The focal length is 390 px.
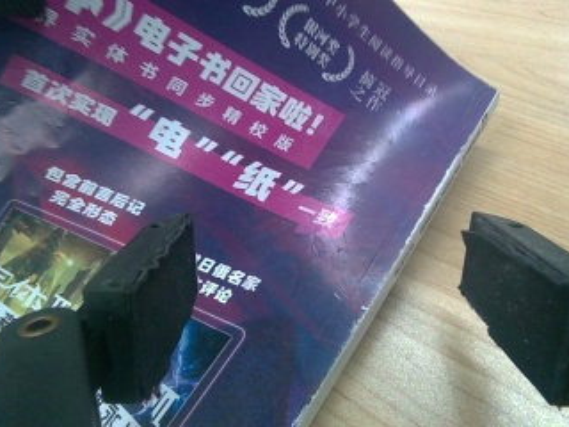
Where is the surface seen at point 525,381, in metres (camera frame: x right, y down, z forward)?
(0.066, 0.046, 0.103)

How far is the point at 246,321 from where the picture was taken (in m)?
0.116

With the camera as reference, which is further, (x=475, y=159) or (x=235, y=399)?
(x=475, y=159)

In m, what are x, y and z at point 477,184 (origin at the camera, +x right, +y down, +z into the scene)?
(0.073, -0.011, 0.144)

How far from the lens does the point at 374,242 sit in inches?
4.93

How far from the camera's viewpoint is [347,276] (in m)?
0.121

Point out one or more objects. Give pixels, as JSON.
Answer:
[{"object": "glossy cover", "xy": [214, 134]}]

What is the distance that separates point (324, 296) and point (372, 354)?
0.022 meters

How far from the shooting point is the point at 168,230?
78 mm

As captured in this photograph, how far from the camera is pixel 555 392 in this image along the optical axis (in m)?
0.064

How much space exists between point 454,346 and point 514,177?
7.0cm

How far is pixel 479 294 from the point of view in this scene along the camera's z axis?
8.2 cm

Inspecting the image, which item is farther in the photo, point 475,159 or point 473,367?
point 475,159

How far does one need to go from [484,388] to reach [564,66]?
0.493ft

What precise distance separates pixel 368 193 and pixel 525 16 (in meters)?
0.151

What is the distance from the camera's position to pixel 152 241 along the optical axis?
0.074 m

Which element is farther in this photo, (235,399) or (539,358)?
(235,399)

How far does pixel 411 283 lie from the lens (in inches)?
4.96
